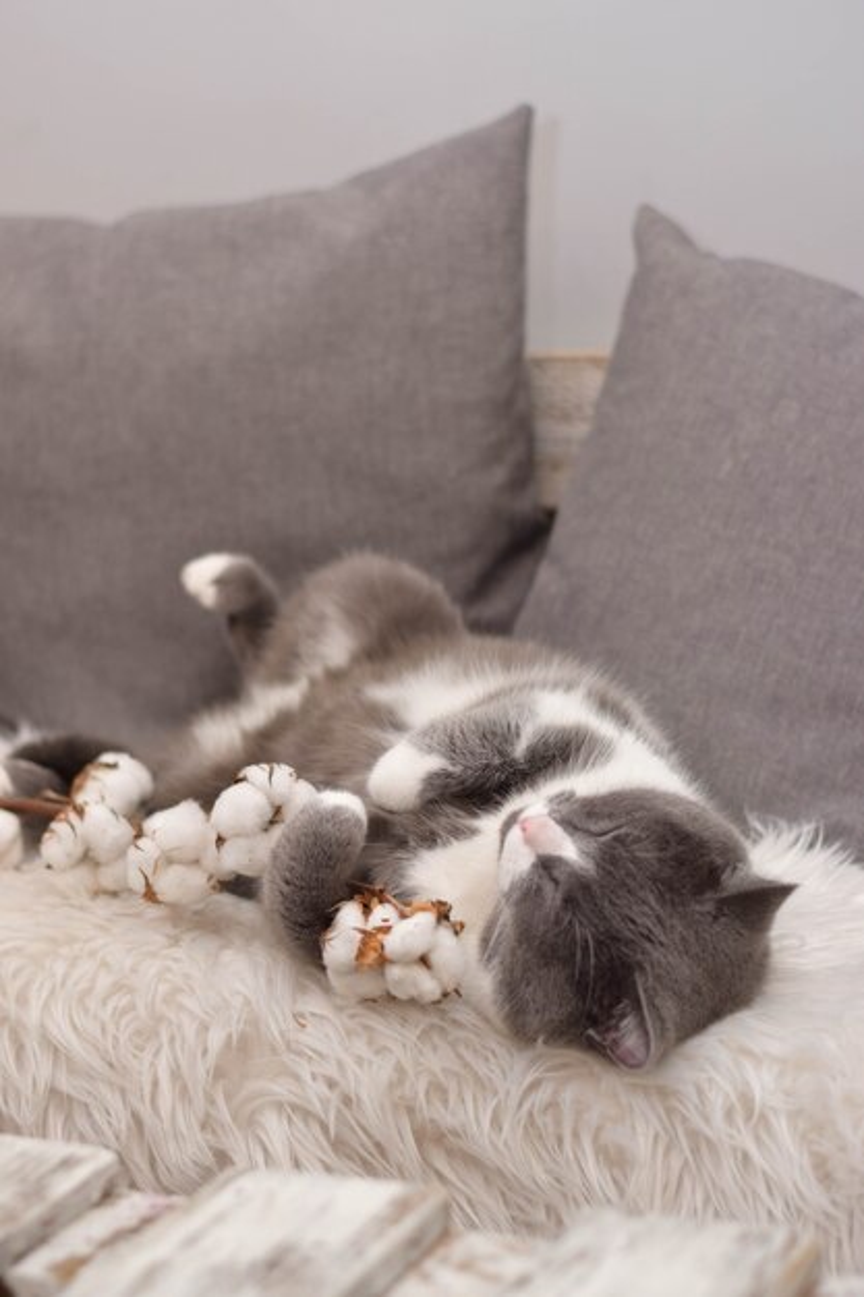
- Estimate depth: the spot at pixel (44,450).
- around 1.224 metres
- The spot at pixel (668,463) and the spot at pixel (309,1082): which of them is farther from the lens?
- the spot at pixel (668,463)
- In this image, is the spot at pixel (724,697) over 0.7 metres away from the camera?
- yes
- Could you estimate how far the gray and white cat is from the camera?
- around 0.977 metres
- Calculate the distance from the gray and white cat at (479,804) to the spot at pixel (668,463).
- around 0.236 metres
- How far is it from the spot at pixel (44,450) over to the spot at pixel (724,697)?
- around 0.410 metres
